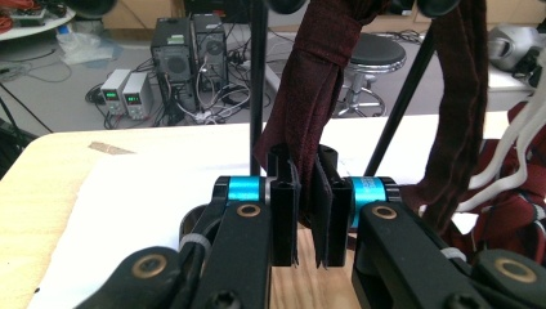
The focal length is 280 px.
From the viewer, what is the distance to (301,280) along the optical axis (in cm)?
19.5

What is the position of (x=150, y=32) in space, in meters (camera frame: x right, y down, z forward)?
(-0.913, -0.903, 2.059)

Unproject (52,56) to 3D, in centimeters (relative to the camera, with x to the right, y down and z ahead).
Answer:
(-158.5, -70.7, 198.7)

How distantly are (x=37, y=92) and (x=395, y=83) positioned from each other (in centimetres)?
220.1

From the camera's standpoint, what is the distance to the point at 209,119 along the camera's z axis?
1.399 meters

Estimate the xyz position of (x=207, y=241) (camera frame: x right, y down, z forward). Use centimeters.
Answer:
(-1.6, 2.1, 6.9)

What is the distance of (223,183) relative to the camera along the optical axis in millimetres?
89

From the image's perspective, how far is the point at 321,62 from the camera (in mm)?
87

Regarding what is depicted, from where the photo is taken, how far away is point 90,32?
220.6 cm

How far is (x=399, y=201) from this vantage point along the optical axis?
8.2 cm

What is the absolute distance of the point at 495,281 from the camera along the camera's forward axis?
0.050m

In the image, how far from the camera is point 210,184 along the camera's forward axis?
0.880 ft

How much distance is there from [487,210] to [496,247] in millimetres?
19

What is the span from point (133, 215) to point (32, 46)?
8.600ft

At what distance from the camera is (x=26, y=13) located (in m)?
1.892

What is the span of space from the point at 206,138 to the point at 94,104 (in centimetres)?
158.0

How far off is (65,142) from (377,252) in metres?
0.379

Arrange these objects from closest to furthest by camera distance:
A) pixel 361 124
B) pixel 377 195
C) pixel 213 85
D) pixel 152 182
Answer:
pixel 377 195 < pixel 152 182 < pixel 361 124 < pixel 213 85

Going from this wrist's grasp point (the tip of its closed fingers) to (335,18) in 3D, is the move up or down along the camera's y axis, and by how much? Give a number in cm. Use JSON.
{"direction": "up", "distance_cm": 4.7}

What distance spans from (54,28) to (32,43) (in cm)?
27.6

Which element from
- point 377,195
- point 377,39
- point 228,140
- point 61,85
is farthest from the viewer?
point 61,85

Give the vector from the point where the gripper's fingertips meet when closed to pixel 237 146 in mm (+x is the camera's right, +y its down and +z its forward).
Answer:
(-50, -17, 203)

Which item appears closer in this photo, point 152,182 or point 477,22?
point 477,22

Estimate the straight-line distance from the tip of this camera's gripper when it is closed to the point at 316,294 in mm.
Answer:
117

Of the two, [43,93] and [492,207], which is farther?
[43,93]

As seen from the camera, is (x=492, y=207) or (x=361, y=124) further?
(x=361, y=124)

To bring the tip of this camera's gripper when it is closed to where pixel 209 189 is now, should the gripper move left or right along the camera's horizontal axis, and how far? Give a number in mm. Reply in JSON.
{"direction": "left", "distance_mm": 70}
